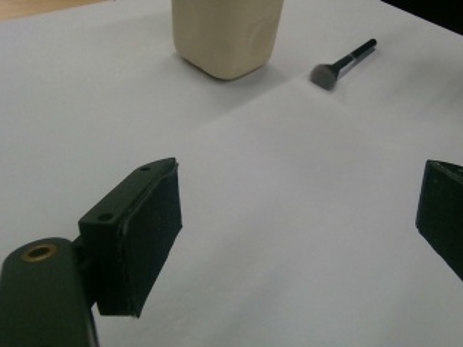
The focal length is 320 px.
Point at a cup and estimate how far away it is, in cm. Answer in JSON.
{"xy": [227, 33], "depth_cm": 25.9}
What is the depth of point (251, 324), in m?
0.165
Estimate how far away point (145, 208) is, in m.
0.079
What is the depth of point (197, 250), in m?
0.186
